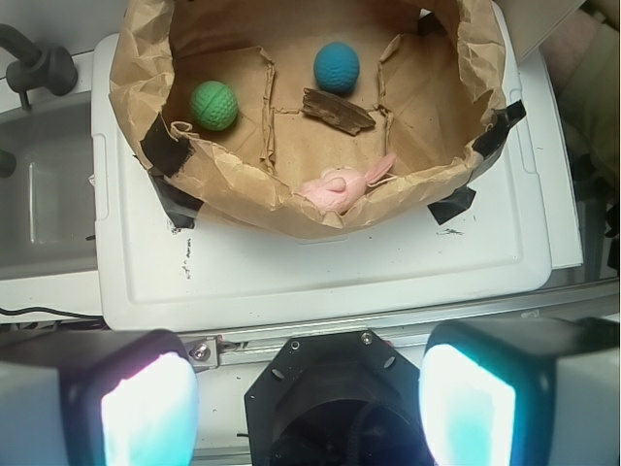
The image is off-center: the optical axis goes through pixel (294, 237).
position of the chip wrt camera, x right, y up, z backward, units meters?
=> (0.038, 0.113, -0.281)
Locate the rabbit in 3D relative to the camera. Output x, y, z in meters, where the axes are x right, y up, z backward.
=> (0.036, 0.040, -0.249)
